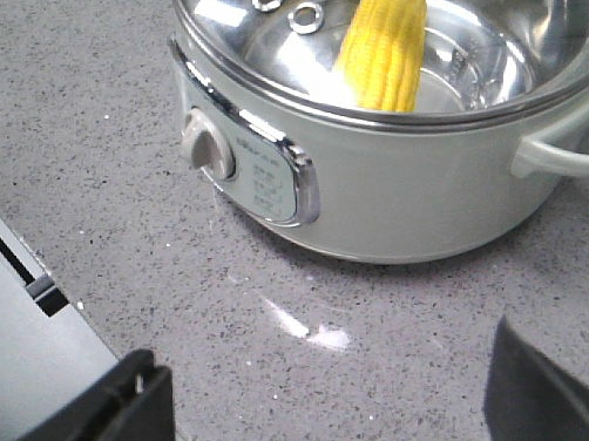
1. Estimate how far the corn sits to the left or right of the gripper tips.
right by 3.1 cm
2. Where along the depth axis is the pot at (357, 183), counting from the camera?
roughly 26.6 cm
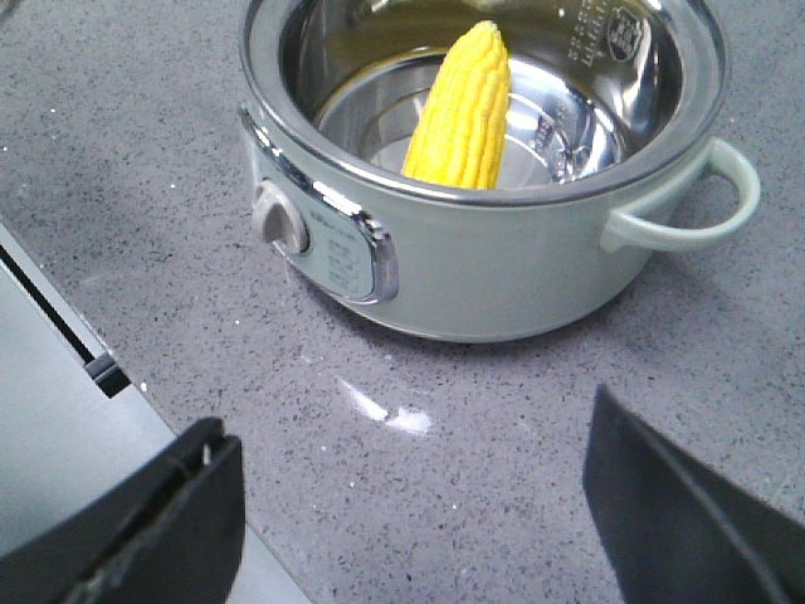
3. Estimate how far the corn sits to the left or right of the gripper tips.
right by 2.7 cm
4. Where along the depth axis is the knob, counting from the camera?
roughly 30.1 cm
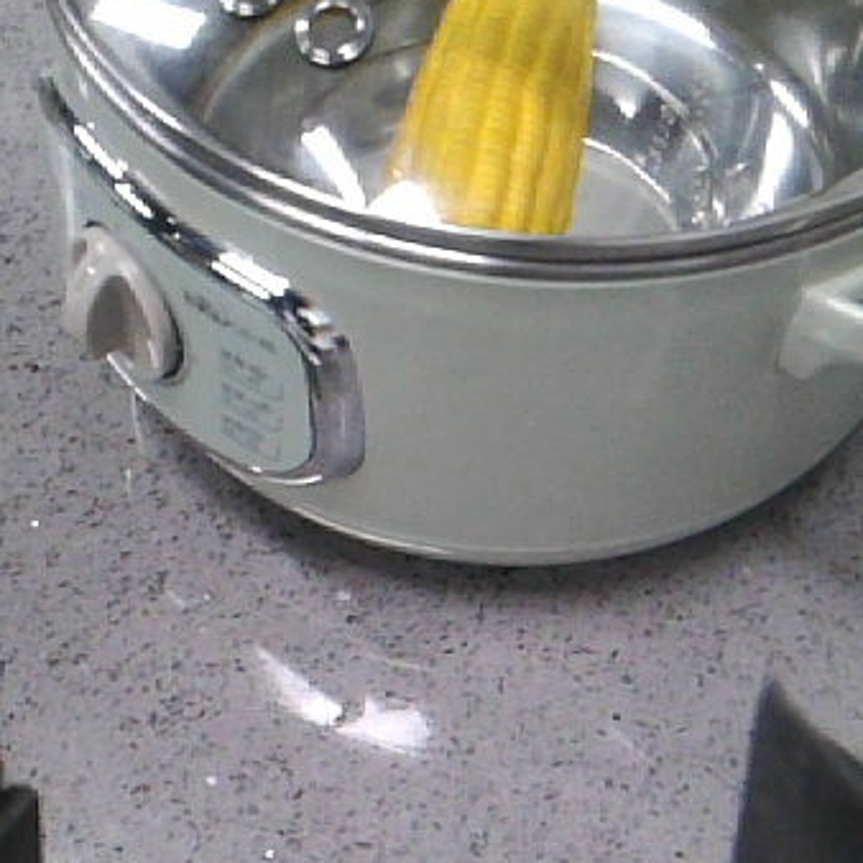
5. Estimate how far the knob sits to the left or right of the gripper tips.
left by 6.1 cm
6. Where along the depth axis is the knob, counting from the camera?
roughly 29.6 cm
